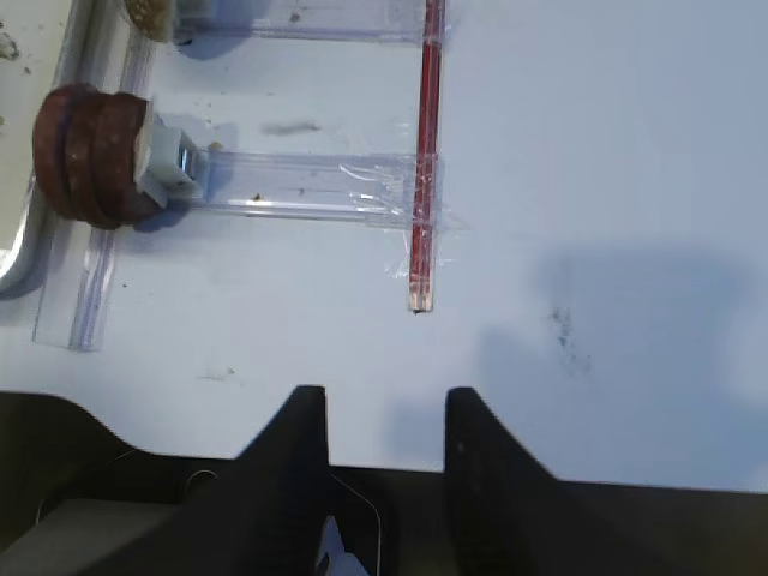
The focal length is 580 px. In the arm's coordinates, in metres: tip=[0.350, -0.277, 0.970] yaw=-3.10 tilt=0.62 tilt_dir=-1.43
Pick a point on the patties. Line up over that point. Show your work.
Patties: pixel (85, 154)
Spot straight below the gripper: (407, 421)
Error right in the image ≈ -0.138 m
Error up in the image ≈ 0.112 m
Image right, in the arm's axes = (cos(yaw), sin(yaw)) = (cos(-3.10), sin(-3.10)) = (-0.999, -0.042)
Image up, in the arm's axes = (-sin(yaw), cos(yaw)) = (0.042, -0.999)
Move = error right × image right + error up × image up = -0.138 × (-0.999, -0.042) + 0.112 × (0.042, -0.999) = (0.143, -0.106) m
Goal = tip + move = (0.350, -0.277) + (0.143, -0.106) = (0.493, -0.383) m
Length of the move = √(0.143² + (-0.106)²) = 0.178 m
Lined up before moving (within 0.02 m)? 0.178 ≥ 0.02, so no
